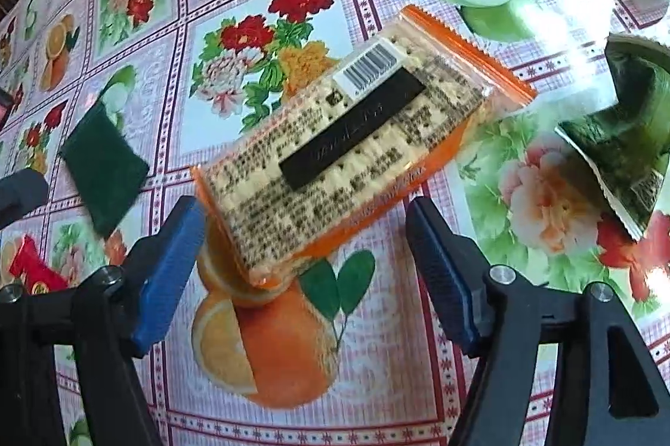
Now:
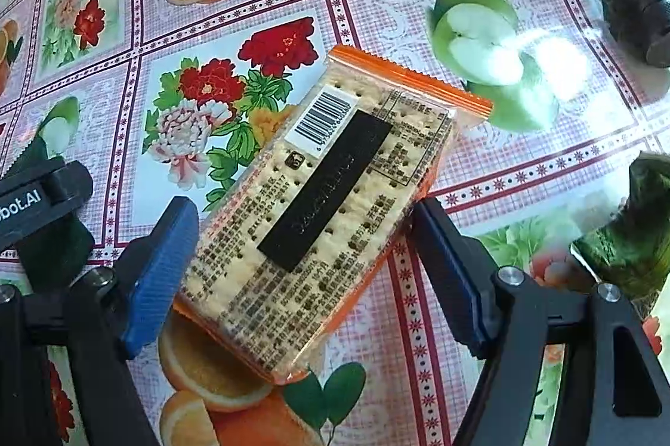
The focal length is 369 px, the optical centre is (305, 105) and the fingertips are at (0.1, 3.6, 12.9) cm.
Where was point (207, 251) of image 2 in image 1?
[240, 156]
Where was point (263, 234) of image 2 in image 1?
[287, 154]
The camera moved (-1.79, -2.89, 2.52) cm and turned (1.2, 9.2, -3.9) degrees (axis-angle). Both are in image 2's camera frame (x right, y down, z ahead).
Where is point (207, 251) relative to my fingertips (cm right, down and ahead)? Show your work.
Same point in image 1: (240, 156)
Lens distortion: too large to triangulate
Depth: about 11.0 cm
Right of the camera: about -3.2 cm
Down from the camera: about 4.7 cm
From the fingertips = (right, down, depth) - fingertips = (-3.2, 4.7, 11.0) - (0.1, 3.6, 12.9) = (-3.3, 1.1, -1.9) cm
If I closed now, would that point be between the fingertips? maybe
